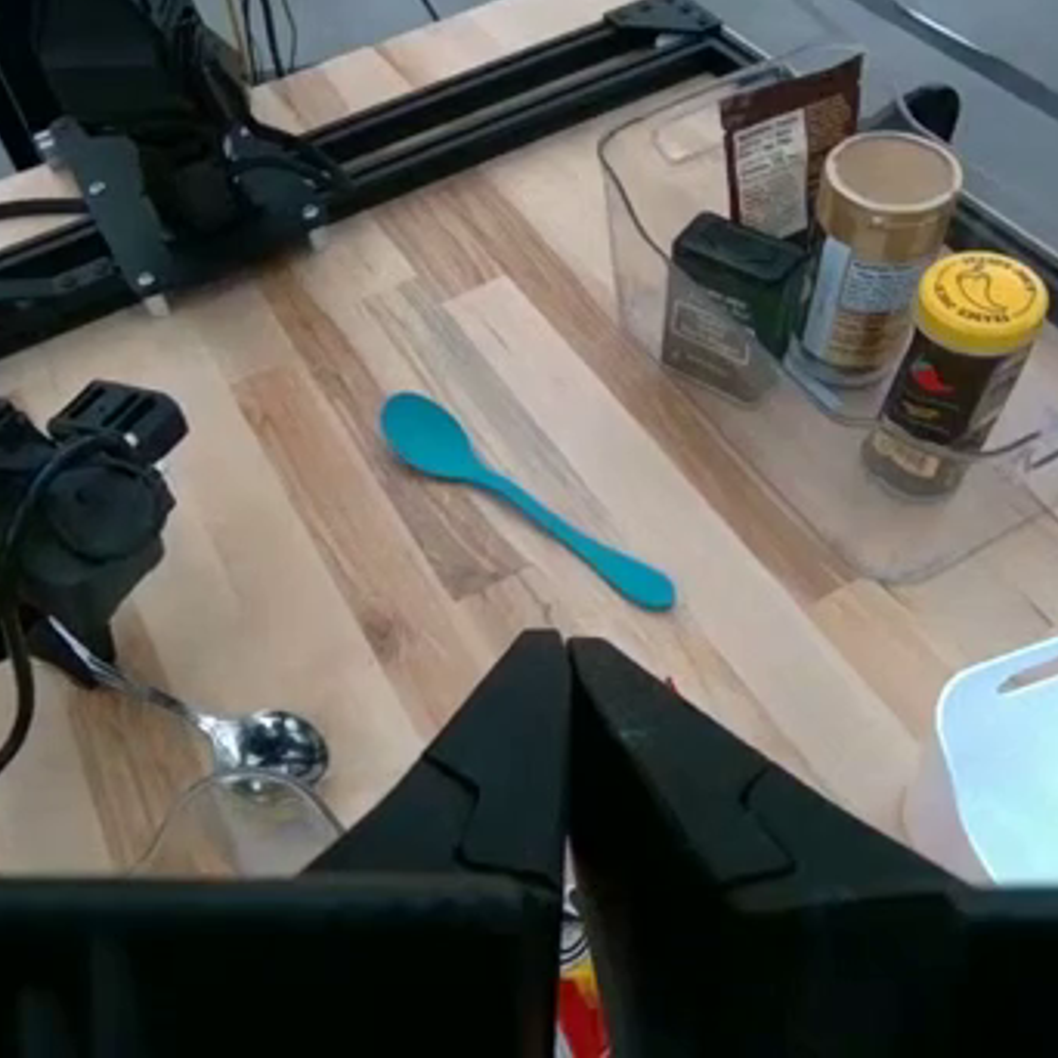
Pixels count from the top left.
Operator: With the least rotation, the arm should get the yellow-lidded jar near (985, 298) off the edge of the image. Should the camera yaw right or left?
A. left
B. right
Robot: A.
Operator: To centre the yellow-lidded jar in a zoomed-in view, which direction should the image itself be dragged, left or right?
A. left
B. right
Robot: A.
